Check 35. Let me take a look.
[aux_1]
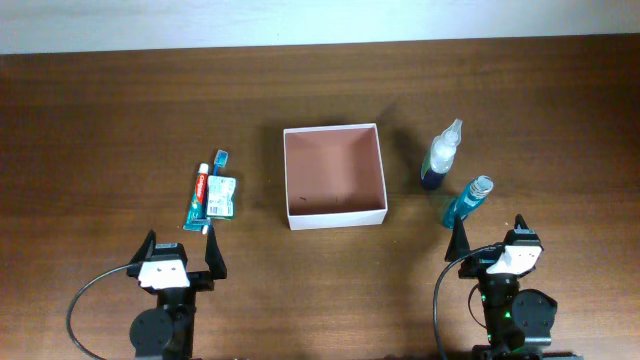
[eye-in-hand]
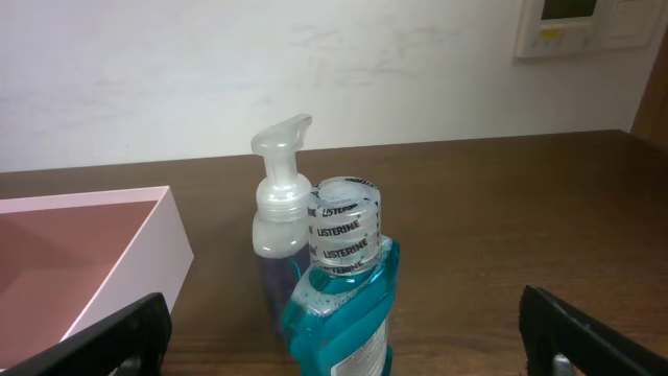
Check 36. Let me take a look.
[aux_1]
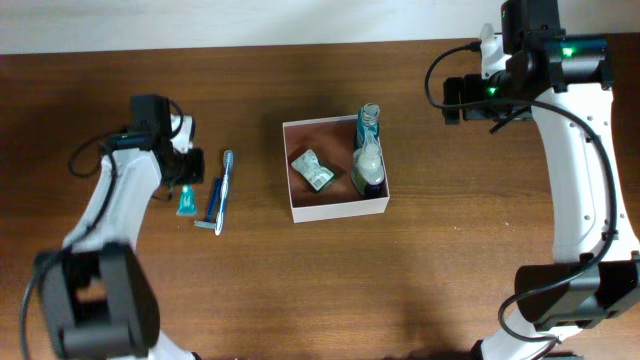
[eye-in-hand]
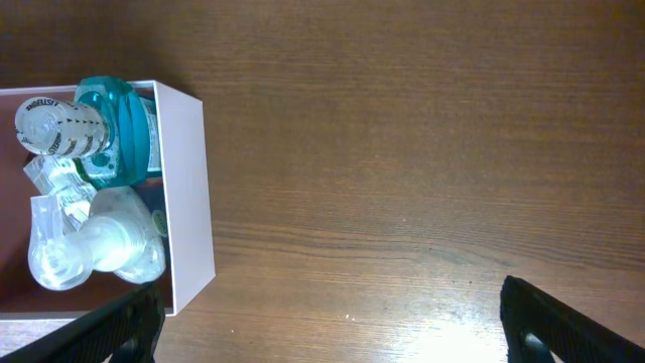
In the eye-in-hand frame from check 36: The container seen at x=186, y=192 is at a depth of 11.6 inches.
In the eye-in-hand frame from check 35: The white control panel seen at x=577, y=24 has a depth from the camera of 20.7 inches.
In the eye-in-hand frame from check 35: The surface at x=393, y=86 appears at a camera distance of 22.7 inches.
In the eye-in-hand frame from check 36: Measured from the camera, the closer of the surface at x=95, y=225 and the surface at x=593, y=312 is the surface at x=95, y=225.
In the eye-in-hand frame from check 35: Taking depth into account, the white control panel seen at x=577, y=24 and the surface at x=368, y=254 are 23.7 inches apart.
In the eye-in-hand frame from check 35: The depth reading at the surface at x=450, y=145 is 23.9 inches.
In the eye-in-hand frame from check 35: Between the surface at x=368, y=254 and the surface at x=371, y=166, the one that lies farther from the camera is the surface at x=371, y=166.
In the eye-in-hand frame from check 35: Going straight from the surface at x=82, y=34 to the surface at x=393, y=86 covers 19.5 inches.
